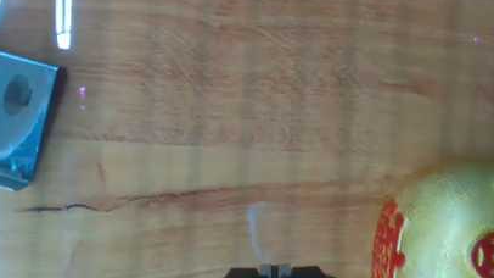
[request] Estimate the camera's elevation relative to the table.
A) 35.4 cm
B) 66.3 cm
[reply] A
